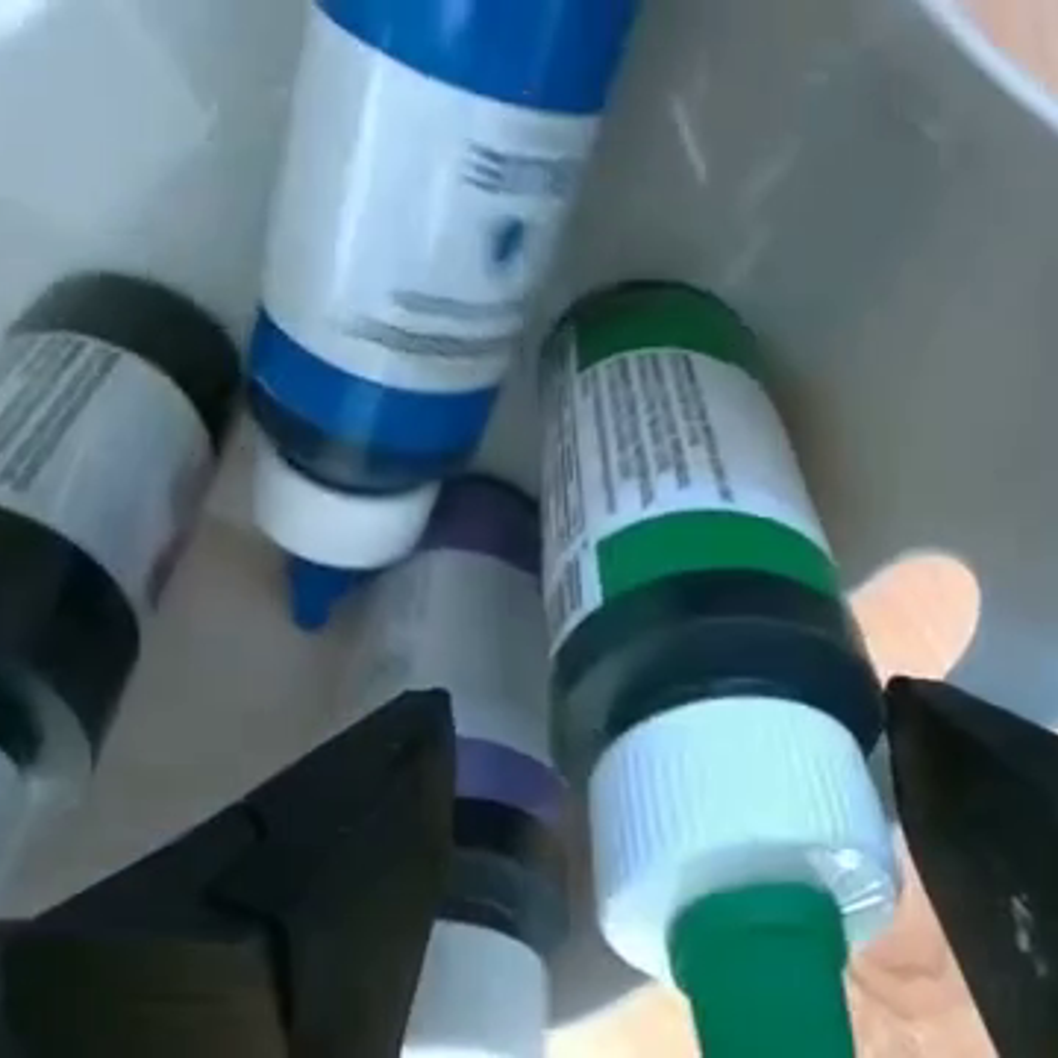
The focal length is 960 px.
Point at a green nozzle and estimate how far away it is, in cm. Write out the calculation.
Pixel: (756, 944)
Opposite edges: (674, 971), (841, 971)
Span in the image = 841 - 674 = 167 px
Real span ~ 1.2 cm
Depth = focal length * real span / span in the image = 960 * 1.2 / 167 = 6.9 cm
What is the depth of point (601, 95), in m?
0.104
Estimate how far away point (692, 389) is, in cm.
11.6
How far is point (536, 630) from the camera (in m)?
0.138
